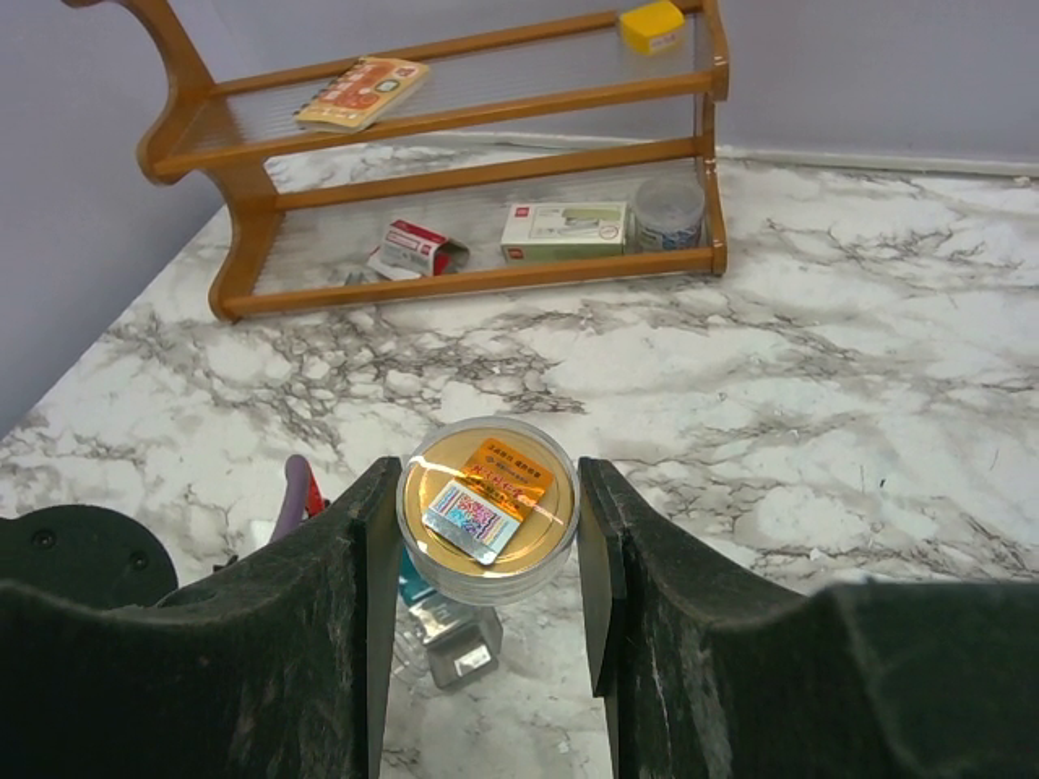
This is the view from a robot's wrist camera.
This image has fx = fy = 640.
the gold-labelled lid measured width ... 0.036 m
